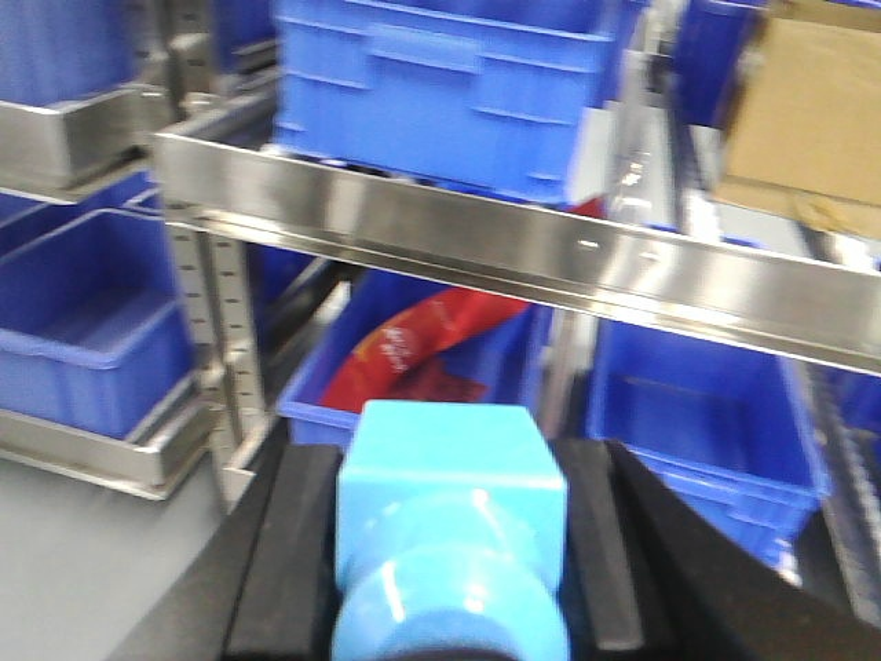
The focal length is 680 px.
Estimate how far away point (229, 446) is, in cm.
127.3
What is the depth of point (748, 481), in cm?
92.9
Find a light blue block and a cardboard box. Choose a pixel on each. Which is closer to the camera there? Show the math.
Light blue block: at (449, 550), depth ≈ 8.5 cm
Cardboard box: at (807, 110), depth ≈ 67.8 cm
Depths: 8.5 < 67.8
Closer: light blue block
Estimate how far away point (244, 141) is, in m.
0.862
